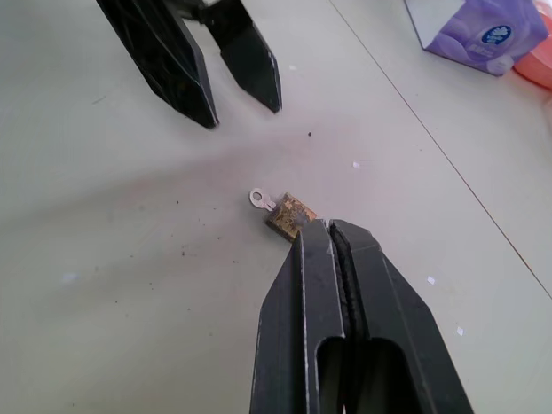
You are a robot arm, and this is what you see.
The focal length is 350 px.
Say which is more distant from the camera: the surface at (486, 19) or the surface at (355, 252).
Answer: The surface at (486, 19) is the more distant one.
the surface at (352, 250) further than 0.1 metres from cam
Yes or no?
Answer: No.
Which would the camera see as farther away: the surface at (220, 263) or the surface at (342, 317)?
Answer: Farther: the surface at (220, 263)
